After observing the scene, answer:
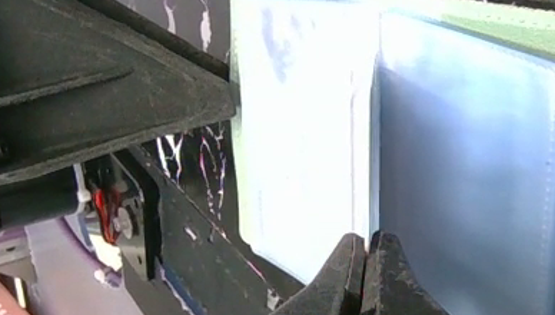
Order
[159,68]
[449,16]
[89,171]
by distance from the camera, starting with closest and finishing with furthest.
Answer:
[449,16] → [159,68] → [89,171]

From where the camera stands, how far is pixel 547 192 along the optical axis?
118mm

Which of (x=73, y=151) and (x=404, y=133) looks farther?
(x=73, y=151)

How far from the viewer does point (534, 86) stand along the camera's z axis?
0.12 metres

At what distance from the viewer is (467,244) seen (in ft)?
0.46

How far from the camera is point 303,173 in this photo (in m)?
0.20

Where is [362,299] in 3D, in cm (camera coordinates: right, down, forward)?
(1.4, 2.3, 10.1)

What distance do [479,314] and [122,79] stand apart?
13.6cm

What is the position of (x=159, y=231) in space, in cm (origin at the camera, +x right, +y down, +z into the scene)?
(-6.5, 4.3, 37.4)

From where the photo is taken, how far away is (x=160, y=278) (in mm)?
380

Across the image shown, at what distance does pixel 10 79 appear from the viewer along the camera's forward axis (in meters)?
0.21

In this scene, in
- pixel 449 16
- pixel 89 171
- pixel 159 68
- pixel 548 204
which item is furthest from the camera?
pixel 89 171

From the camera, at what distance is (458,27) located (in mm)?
141

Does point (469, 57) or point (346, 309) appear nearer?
point (346, 309)

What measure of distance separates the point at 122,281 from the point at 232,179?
221 millimetres

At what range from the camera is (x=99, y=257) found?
19.27 inches

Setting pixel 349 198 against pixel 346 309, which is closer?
pixel 346 309

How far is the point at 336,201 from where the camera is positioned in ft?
0.61

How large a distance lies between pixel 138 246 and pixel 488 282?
0.28 m

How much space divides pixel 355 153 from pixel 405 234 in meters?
0.03

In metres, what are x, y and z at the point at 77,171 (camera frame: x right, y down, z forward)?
(-0.119, 0.009, 0.411)

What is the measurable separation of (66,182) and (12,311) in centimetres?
45.1

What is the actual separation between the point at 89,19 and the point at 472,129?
126 millimetres
